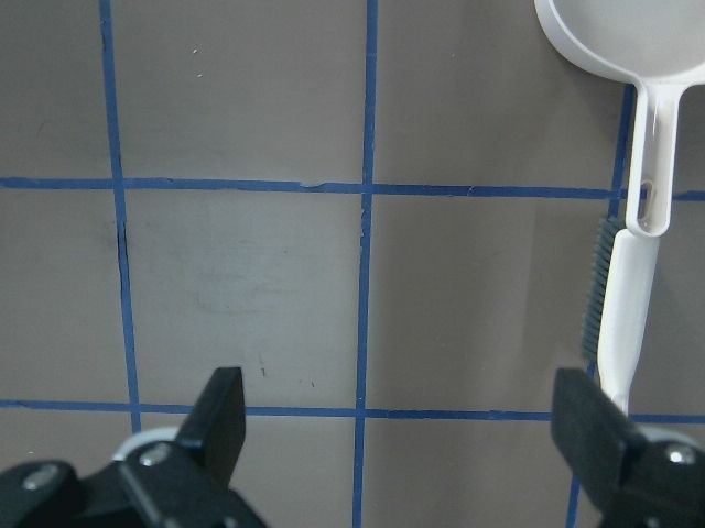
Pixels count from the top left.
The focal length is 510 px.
Horizontal centring requires the dustpan handle at (657, 101) to move toward the left.
the on-screen vertical direction for getting the white brush handle at (632, 263) to the dustpan handle at (657, 101) is up
